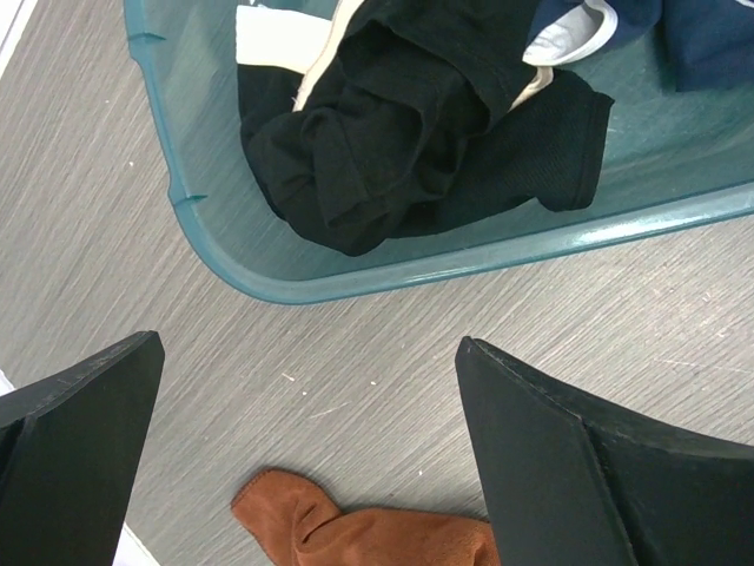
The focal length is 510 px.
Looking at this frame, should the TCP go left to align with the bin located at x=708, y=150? no
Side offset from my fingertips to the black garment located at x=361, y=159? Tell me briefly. Best guess: 24 millimetres right.
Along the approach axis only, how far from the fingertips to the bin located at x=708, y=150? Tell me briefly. 148 millimetres forward.
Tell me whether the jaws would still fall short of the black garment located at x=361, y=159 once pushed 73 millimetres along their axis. yes
